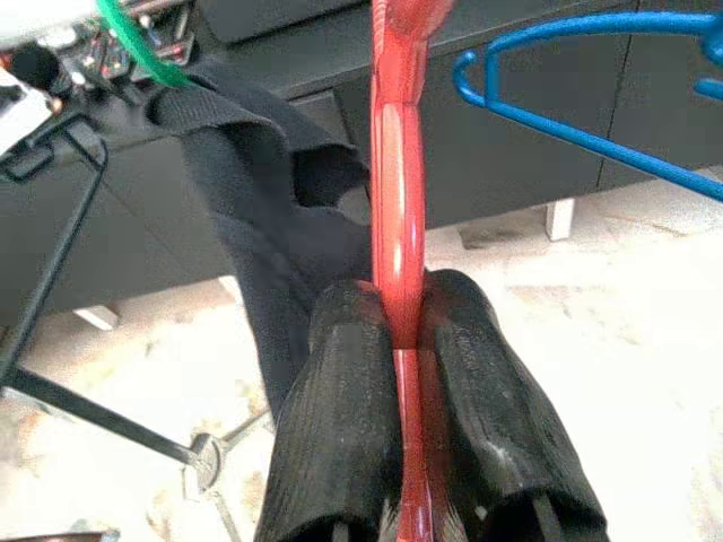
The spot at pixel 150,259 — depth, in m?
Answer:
about 0.832 m
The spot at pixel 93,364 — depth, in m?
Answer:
about 1.142 m
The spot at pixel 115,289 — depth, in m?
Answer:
about 0.895 m
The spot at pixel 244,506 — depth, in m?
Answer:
about 0.860 m
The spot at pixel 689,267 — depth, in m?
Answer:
about 0.900 m
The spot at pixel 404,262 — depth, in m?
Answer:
about 0.092 m
